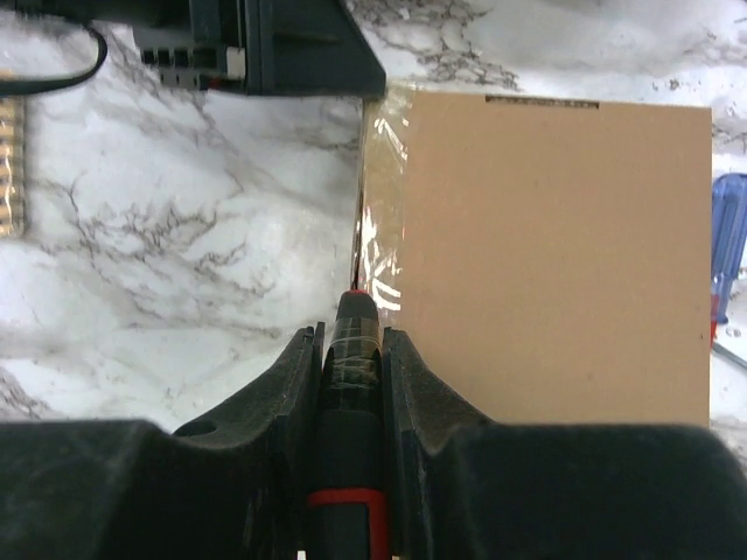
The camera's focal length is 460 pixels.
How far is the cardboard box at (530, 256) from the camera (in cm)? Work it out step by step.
True size: about 18.1 cm
Endpoints: (356, 249), (709, 265)
Size in pixels = sqrt((709 - 356)^2 + (265 - 249)^2) = 353 px
Distance from the camera = focal length * true size / size in pixels = 460 * 18.1 / 353 = 23.6 cm
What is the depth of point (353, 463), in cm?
9.4
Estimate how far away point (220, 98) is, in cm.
29.7
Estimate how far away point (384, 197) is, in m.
0.23
